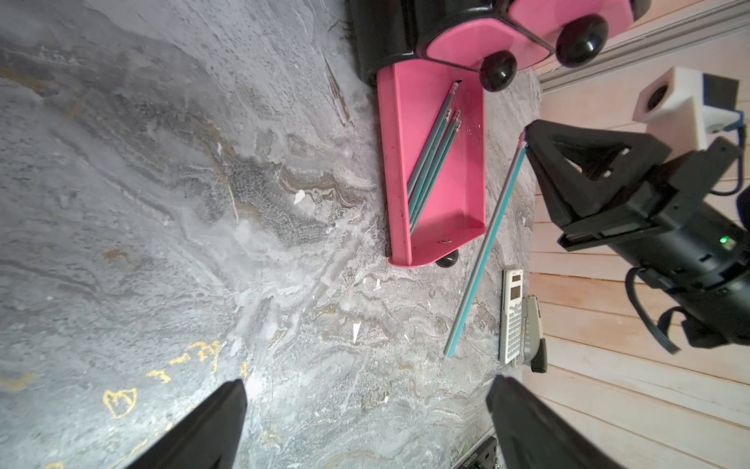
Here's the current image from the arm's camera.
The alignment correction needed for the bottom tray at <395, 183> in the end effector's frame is 3 centimeters right and 2 centimeters up.
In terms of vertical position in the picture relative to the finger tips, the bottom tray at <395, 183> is further up.
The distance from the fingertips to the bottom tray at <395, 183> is 18 centimeters.
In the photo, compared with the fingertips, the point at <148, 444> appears lower.
